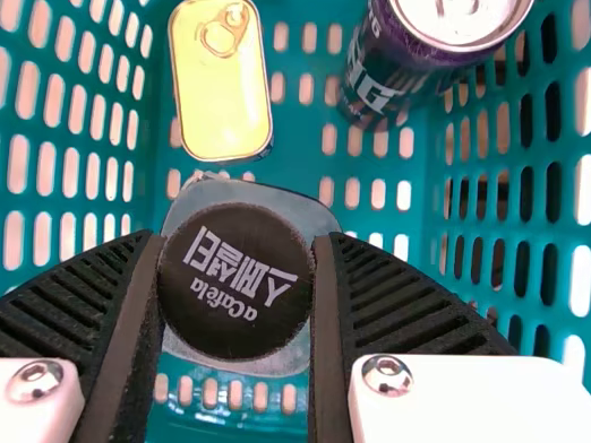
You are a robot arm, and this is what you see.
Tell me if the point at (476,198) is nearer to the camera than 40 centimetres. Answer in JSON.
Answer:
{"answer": true}
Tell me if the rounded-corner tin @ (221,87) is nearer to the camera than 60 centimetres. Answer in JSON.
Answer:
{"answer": true}
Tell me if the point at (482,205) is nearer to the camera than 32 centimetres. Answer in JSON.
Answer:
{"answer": true}
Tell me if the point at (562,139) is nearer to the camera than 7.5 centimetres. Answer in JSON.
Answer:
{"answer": false}
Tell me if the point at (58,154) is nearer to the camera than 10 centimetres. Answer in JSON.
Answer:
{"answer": false}
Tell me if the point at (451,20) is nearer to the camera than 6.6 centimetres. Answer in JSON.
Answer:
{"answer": false}
